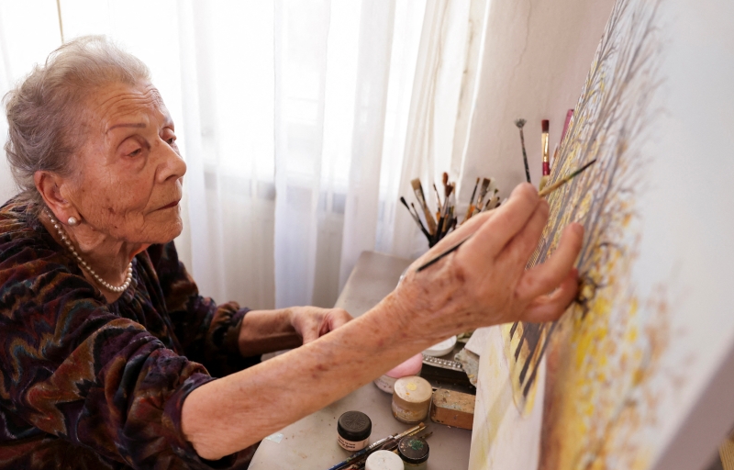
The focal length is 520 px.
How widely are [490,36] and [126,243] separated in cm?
93

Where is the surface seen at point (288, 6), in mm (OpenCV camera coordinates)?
(-201, -579, 1334)

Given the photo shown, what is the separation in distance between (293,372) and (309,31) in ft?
3.34

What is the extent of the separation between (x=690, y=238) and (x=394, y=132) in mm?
1155

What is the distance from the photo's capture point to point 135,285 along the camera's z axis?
1060 mm

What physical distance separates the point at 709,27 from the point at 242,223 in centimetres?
149

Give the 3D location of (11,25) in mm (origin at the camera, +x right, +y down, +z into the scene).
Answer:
(-1125, -662, 1627)

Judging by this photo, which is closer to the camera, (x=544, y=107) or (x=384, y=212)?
(x=544, y=107)

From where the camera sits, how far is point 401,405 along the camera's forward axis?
35.9 inches

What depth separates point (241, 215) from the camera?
66.4 inches

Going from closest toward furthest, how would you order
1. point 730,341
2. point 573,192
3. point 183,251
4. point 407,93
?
1. point 730,341
2. point 573,192
3. point 407,93
4. point 183,251

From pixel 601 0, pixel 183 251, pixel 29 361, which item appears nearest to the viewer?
pixel 29 361

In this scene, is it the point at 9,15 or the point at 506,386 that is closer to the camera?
the point at 506,386

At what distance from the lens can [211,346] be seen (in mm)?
1169

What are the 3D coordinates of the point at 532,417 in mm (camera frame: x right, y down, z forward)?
(169, 187, 527)

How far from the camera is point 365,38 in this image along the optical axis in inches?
51.3

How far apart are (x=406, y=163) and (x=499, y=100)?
11.4 inches

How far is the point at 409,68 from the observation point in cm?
137

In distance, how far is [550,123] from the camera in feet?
4.28

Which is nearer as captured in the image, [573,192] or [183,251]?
[573,192]

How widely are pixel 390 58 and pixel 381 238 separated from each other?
1.71 feet

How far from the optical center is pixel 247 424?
636 mm

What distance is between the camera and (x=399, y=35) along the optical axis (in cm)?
132
